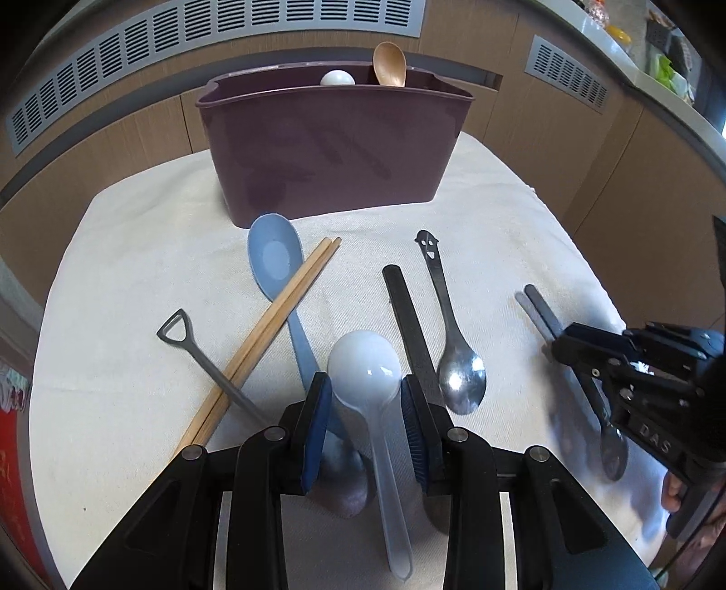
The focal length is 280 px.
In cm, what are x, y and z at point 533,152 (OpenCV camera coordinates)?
(33.4, -30.5, 41.5)

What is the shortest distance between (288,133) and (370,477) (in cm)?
19.1

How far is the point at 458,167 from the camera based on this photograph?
0.27 metres

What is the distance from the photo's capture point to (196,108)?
22.3cm

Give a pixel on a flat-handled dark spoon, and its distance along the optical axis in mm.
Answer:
[411,327], 159 mm

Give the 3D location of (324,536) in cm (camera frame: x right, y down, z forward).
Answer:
(-1.8, 10.6, 9.6)

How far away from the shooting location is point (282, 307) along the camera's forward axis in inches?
5.93

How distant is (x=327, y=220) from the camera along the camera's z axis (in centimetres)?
20.4

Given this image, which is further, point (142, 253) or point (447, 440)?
point (142, 253)

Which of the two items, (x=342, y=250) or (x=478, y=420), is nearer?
(x=478, y=420)

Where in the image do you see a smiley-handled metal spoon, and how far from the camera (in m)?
(454,345), 0.153 m

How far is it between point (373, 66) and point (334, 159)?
10.4 cm

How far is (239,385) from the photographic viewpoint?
0.13 m

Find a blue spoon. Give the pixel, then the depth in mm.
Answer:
(275, 259), 164 mm

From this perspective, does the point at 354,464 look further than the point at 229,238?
No

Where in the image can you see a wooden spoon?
[389, 64]

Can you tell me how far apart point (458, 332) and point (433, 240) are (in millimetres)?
79

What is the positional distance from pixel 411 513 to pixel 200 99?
25.1 centimetres

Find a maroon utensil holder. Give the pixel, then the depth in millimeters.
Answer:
(331,150), 161 millimeters

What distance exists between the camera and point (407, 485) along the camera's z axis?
0.11 metres

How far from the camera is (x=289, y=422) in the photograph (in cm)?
8.6

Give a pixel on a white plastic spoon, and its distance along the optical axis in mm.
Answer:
(368, 377), 133 mm

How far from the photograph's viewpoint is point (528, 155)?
0.42 metres
